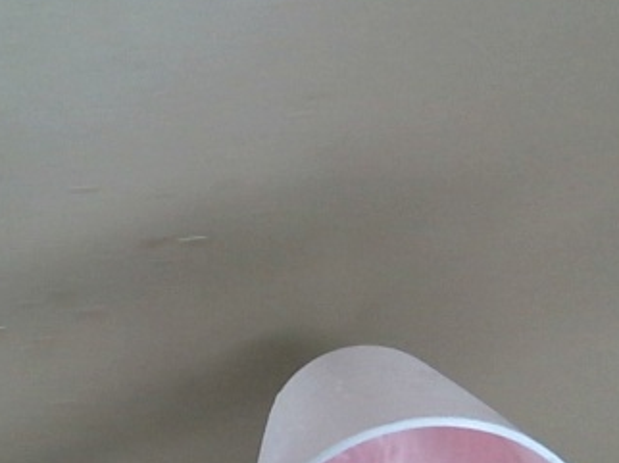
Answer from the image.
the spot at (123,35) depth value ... 313mm
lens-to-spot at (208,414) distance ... 345mm
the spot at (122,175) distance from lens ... 322mm
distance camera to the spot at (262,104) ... 328mm
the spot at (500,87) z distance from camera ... 347mm
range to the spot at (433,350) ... 361mm
